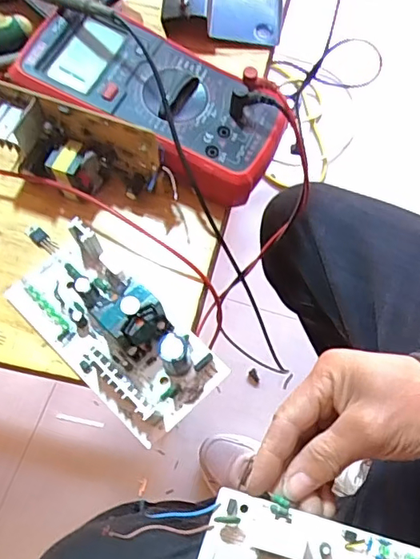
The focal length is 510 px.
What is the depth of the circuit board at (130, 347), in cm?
32.5
